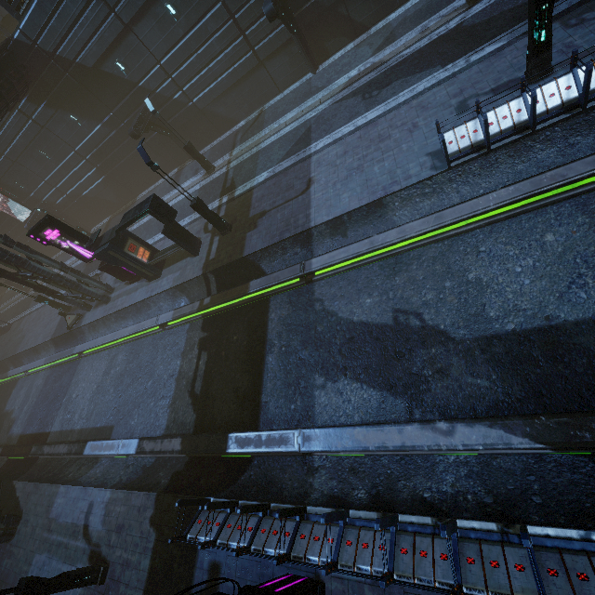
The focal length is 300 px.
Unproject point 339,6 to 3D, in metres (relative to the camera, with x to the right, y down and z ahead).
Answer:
(2.53, -17.40, 17.81)

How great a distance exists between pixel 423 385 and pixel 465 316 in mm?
2419

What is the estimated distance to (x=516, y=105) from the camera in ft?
30.3

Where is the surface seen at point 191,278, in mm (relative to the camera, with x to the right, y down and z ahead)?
(-5919, -1069, 16688)

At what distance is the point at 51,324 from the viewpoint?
87.5 ft

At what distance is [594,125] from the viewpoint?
876 cm

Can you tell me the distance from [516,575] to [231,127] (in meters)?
28.1

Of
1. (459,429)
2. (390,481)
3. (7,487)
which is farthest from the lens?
(7,487)

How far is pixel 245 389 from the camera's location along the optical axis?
12.3m

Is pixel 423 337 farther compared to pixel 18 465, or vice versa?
pixel 18 465

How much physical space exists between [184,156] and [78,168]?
10.4 meters

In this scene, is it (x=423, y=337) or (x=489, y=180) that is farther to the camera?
(x=489, y=180)

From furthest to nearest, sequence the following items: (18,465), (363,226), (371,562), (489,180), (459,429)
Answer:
(18,465)
(363,226)
(489,180)
(459,429)
(371,562)

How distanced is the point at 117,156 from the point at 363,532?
31856 millimetres

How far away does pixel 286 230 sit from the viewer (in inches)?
547

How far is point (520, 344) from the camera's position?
7859mm

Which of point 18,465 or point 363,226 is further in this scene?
point 18,465

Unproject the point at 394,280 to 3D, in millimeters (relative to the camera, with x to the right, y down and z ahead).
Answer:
(3526, -624, 10797)

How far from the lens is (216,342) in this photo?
1472cm

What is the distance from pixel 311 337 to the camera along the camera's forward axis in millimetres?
11680

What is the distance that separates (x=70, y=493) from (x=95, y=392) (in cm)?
645

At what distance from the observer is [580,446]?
5930 mm

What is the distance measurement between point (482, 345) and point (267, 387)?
298 inches
